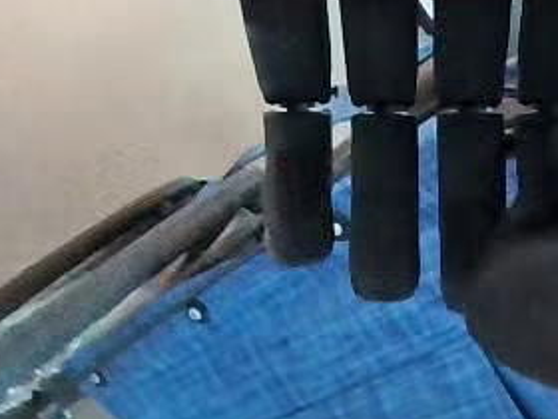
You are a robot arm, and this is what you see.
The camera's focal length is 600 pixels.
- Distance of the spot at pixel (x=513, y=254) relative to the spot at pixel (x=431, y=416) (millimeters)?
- 320 millimeters
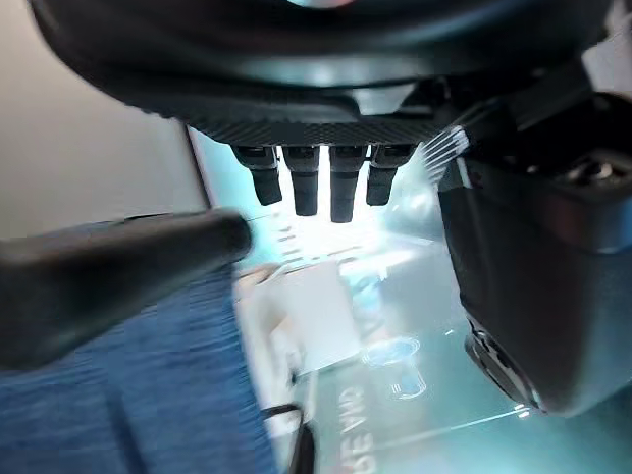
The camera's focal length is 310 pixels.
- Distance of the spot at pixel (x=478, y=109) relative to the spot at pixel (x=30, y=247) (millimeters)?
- 94 millimeters
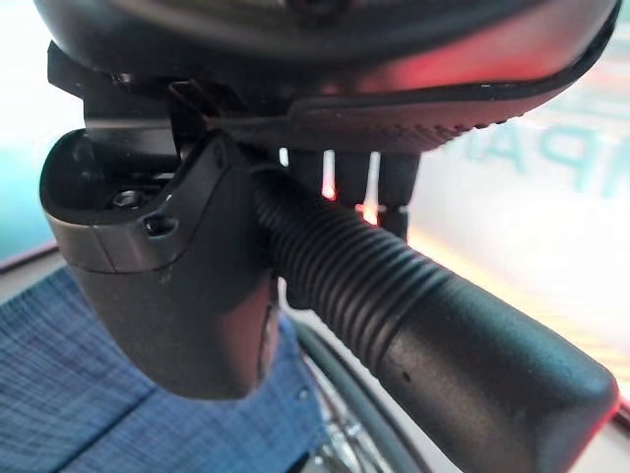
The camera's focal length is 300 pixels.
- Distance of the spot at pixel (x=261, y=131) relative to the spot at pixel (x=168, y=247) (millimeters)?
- 37 millimeters
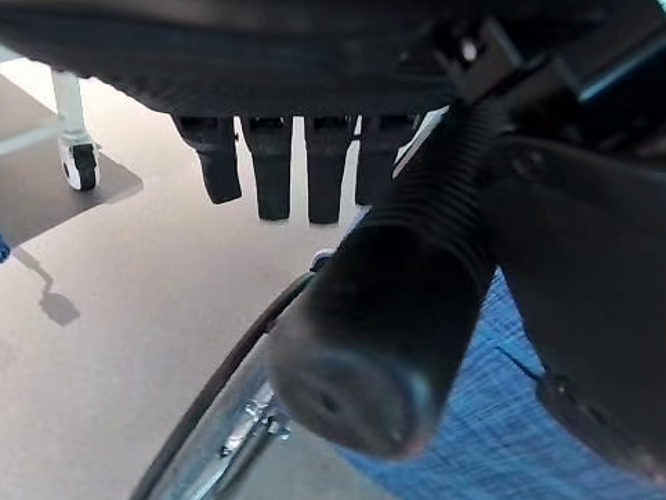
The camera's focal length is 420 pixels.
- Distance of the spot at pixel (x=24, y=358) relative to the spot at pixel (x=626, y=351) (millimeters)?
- 761 millimeters
